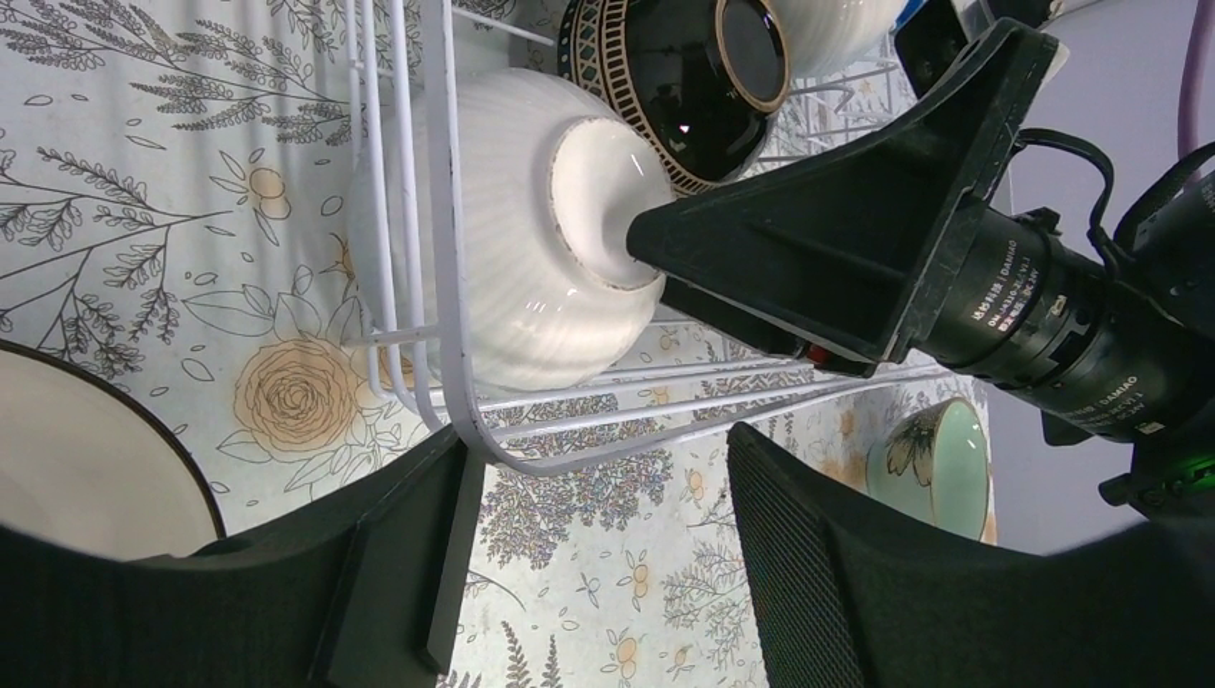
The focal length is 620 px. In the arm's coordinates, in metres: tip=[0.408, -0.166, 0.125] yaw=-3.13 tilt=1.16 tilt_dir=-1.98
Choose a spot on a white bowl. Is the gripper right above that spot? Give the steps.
White bowl: at (563, 178)
Spot straight below the gripper: (399, 425)
Offset right in the picture ≈ 0.008 m
Offset up in the picture ≈ 0.073 m
Picture right, in the arm's axes = (cos(yaw), sin(yaw)) = (cos(-3.13), sin(-3.13)) = (-1.000, -0.012)
Picture up, in the arm's axes = (-sin(yaw), cos(yaw)) = (0.012, -1.000)
Move = offset right × picture right + offset up × picture up = 0.008 × (-1.000, -0.012) + 0.073 × (0.012, -1.000) = (-0.007, -0.073) m
Target = tip + move = (0.408, -0.166) + (-0.007, -0.073) = (0.401, -0.239) m
Length of the move = √((-0.007)² + (-0.073)²) = 0.073 m
Lined up (within 0.02 m)? 0.073 ≥ 0.02, so no
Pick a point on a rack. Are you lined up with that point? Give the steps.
Rack: at (453, 404)
Spot straight below the gripper: (399, 425)
Offset right in the picture ≈ -0.038 m (measured in the arm's xy plane; from this camera angle, the point appears right of the landing spot)
Offset up in the picture ≈ 0.005 m
Picture right, in the arm's axes = (cos(yaw), sin(yaw)) = (cos(-3.13), sin(-3.13)) = (-1.000, -0.012)
Picture up, in the arm's axes = (-sin(yaw), cos(yaw)) = (0.012, -1.000)
Move = offset right × picture right + offset up × picture up = -0.038 × (-1.000, -0.012) + 0.005 × (0.012, -1.000) = (0.038, -0.005) m
Target = tip + move = (0.408, -0.166) + (0.038, -0.005) = (0.446, -0.171) m
Length of the move = √(0.038² + (-0.005)²) = 0.038 m
Lined up (within 0.02 m)? 0.038 ≥ 0.02, so no
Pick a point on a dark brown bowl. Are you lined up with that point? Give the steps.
Dark brown bowl: at (681, 60)
Spot straight below the gripper: (399, 425)
Offset right in the picture ≈ 0.074 m
Offset up in the picture ≈ 0.141 m
Picture right, in the arm's axes = (cos(yaw), sin(yaw)) = (cos(-3.13), sin(-3.13)) = (-1.000, -0.012)
Picture up, in the arm's axes = (-sin(yaw), cos(yaw)) = (0.012, -1.000)
Move = offset right × picture right + offset up × picture up = 0.074 × (-1.000, -0.012) + 0.141 × (0.012, -1.000) = (-0.072, -0.142) m
Target = tip + move = (0.408, -0.166) + (-0.072, -0.142) = (0.336, -0.308) m
Length of the move = √((-0.072)² + (-0.142)²) = 0.159 m
Lined up (within 0.02 m)? 0.159 ≥ 0.02, so no
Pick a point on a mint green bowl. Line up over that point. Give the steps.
Mint green bowl: at (926, 469)
Spot straight below the gripper: (399, 425)
Offset right in the picture ≈ 0.352 m
Offset up in the picture ≈ -0.031 m
Picture right, in the arm's axes = (cos(yaw), sin(yaw)) = (cos(-3.13), sin(-3.13)) = (-1.000, -0.012)
Picture up, in the arm's axes = (-sin(yaw), cos(yaw)) = (0.012, -1.000)
Move = offset right × picture right + offset up × picture up = 0.352 × (-1.000, -0.012) + (-0.031) × (0.012, -1.000) = (-0.352, 0.027) m
Target = tip + move = (0.408, -0.166) + (-0.352, 0.027) = (0.056, -0.139) m
Length of the move = √((-0.352)² + 0.027²) = 0.353 m
Already lined up (within 0.02 m)? 0.353 ≥ 0.02, so no
